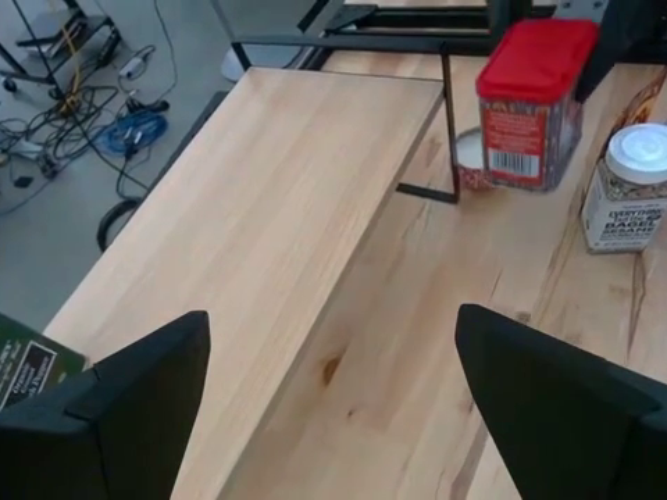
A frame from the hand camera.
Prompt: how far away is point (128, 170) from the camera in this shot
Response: Around 185.2 centimetres.

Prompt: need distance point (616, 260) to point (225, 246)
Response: Around 32.2 centimetres.

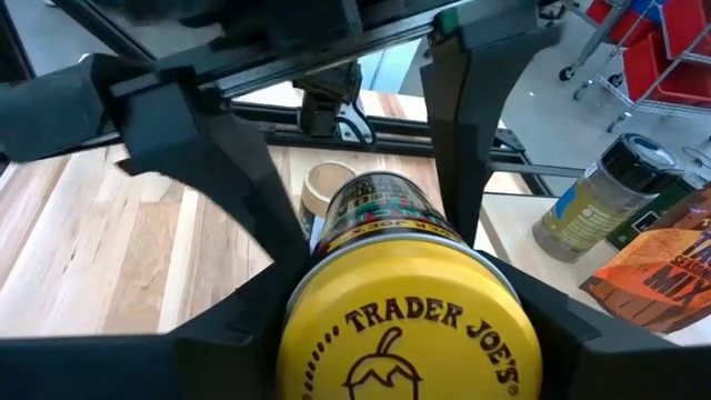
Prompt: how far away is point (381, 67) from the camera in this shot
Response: Around 183.0 centimetres.

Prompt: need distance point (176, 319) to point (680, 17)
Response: Around 326.2 centimetres.

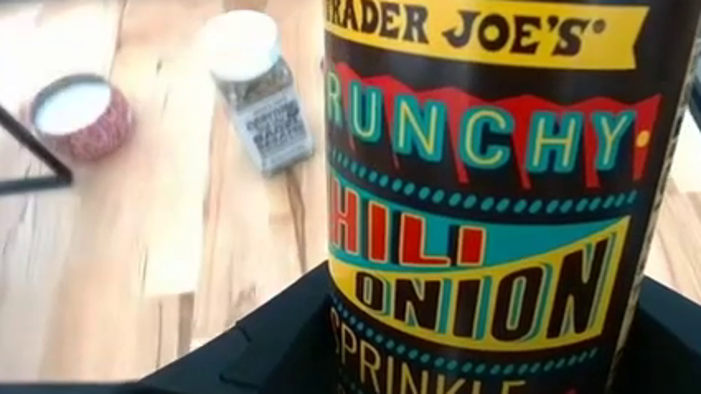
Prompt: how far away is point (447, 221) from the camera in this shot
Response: Around 6.1 centimetres.

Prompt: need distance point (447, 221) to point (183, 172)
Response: Around 36.8 centimetres.

